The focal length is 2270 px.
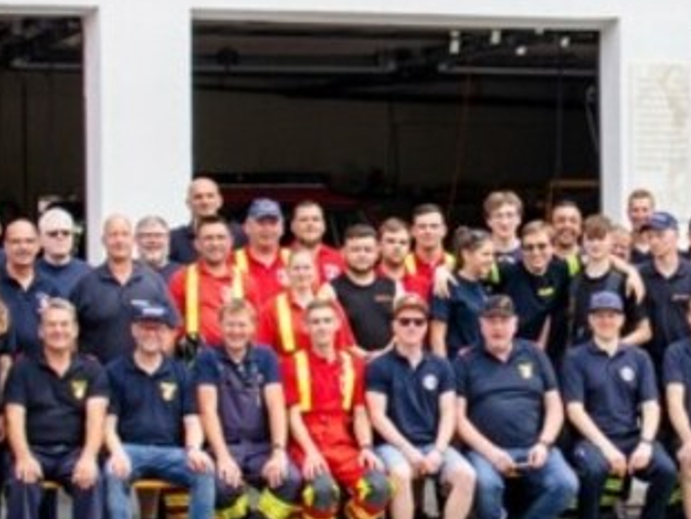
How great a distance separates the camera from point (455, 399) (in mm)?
11701

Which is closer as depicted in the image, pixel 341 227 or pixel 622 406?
pixel 622 406

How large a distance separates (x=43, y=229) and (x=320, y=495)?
2004mm

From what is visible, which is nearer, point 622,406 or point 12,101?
point 622,406

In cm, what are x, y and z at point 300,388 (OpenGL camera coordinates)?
(-23, -65, -1157)

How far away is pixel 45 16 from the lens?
13.1 meters

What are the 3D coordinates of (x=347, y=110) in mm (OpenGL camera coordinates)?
(22, 1502, -22899)

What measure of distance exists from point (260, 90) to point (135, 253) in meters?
10.1

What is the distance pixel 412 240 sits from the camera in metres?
12.5

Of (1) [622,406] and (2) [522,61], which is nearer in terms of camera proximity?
(1) [622,406]

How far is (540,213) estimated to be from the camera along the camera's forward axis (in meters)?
21.1

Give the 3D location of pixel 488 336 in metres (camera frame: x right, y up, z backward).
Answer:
(0.74, -0.40, -11.76)

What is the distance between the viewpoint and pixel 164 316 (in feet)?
36.8

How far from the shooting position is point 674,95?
46.5ft

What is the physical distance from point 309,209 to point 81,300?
1.39 metres

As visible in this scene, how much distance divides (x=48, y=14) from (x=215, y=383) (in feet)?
8.94

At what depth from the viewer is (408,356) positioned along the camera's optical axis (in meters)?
11.6

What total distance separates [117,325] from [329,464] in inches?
50.5

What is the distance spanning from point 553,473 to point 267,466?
1477mm

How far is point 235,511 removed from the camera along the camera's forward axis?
11342 millimetres

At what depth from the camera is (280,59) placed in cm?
1915
